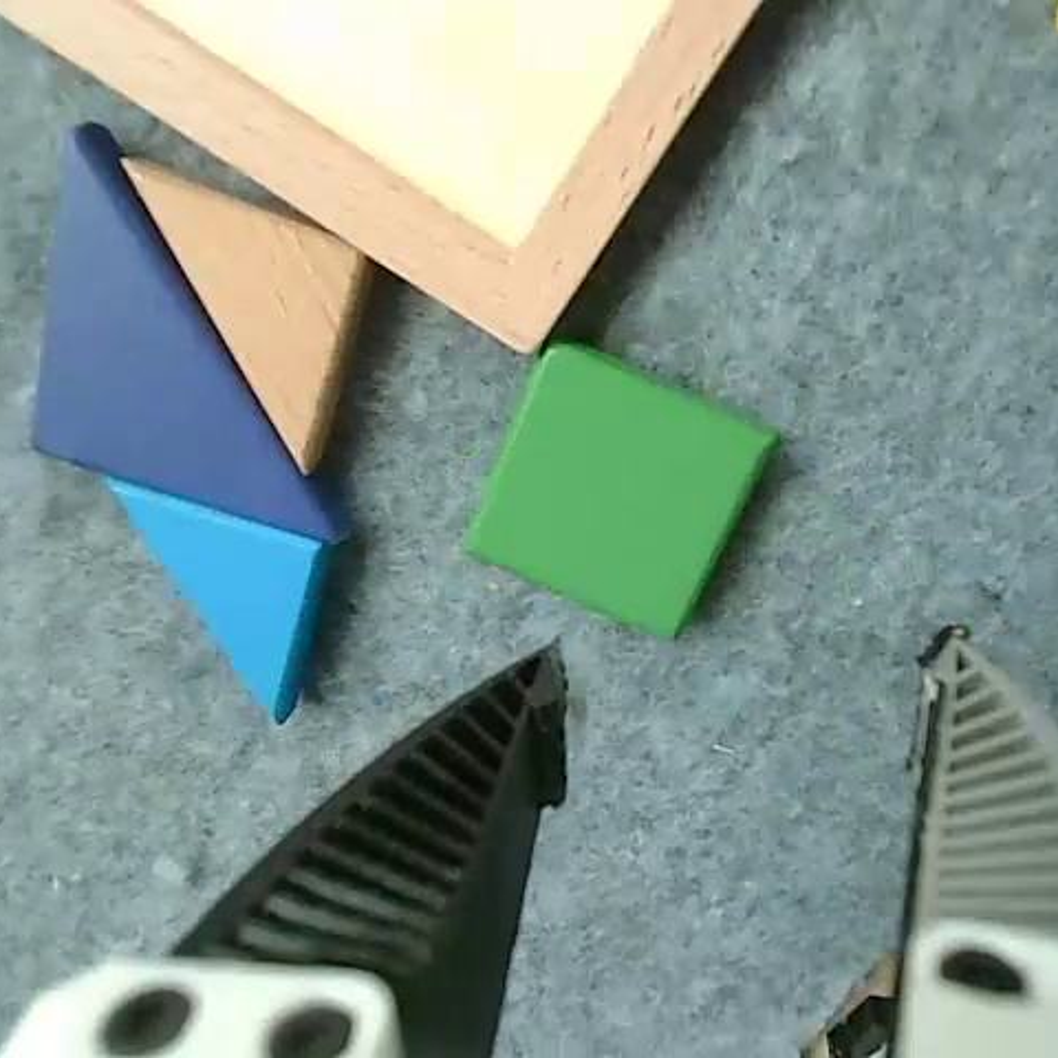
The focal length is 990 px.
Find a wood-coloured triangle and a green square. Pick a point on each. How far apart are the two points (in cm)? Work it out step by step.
Wood-coloured triangle: at (258, 298), depth ≈ 13.8 cm
Green square: at (622, 486), depth ≈ 14.2 cm
Gap across the image ≈ 5.6 cm
Depth gap = 14.2 − 13.8 = 0.4 cm
Total distance = √(gap across the image² + depth gap²) = √(5.6² + 0.4²) = 5.6 cm
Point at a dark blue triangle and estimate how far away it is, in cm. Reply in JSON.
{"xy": [148, 375], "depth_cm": 14.2}
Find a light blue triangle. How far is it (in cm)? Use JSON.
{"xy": [247, 585], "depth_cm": 15.3}
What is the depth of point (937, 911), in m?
0.081
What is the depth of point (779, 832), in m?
0.172
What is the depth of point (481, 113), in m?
0.134
